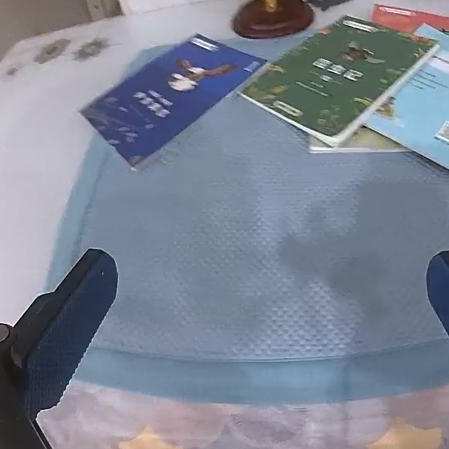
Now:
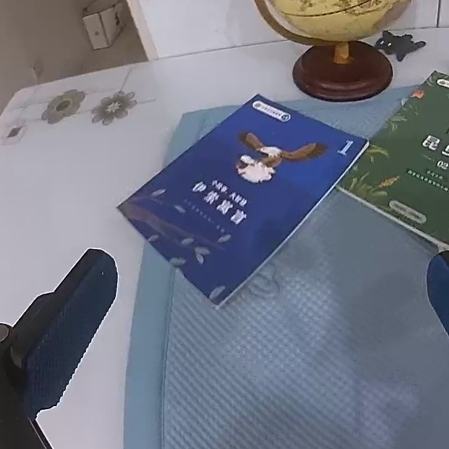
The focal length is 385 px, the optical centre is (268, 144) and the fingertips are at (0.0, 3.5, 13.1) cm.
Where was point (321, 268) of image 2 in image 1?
[213, 145]
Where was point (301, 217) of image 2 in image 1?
[204, 111]
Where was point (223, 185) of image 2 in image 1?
[156, 93]
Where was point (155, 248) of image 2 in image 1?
[101, 134]
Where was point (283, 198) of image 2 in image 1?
[197, 101]
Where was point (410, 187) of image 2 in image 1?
[295, 92]
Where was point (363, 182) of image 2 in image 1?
[258, 89]
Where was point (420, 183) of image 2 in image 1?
[303, 90]
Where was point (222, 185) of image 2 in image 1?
[156, 93]
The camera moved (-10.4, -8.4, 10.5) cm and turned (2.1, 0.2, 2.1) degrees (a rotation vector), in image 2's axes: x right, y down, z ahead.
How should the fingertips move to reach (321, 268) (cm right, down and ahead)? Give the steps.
Match in image 1: (213, 145)
Lens distortion: small
With the camera's turn undone = (213, 145) rotated by (-2.1, -0.2, -2.1) degrees = (212, 161)
Parallax in x = 212 - 321 = -109 px
Pixels from centre = 212 - 268 = -56 px
Depth = (focal length * move right - pixels from centre * move ahead) / parallax = (385 * (-10.4) - (-56) * 10.5) / (-109) = (-4004 - (-588)) / (-109) = -3416 / (-109) = 31.3 cm
Right of the camera: about 4.5 cm
Down from the camera: about 10.5 cm
Offset = (right, down, depth) - fingertips = (4.5, 10.5, 31.3) - (0.0, 3.5, 13.1) = (4.5, 7.0, 18.2) cm
Between the fingers? no
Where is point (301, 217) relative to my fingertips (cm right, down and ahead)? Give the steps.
Match in image 1: (204, 111)
Lens distortion: small
With the camera's turn undone = (204, 111) rotated by (-2.1, -0.2, -2.1) degrees = (202, 128)
Parallax in x = 202 - 301 = -99 px
Pixels from centre = 202 - 268 = -66 px
Depth = (focal length * move right - pixels from centre * move ahead) / parallax = (385 * (-10.4) - (-66) * 10.5) / (-99) = (-4004 - (-693)) / (-99) = -3311 / (-99) = 33.4 cm
Right of the camera: about 2.9 cm
Down from the camera: about 6.5 cm
Offset = (right, down, depth) - fingertips = (2.9, 6.5, 33.4) - (0.0, 3.5, 13.1) = (2.9, 3.0, 20.3) cm
Between the fingers? no
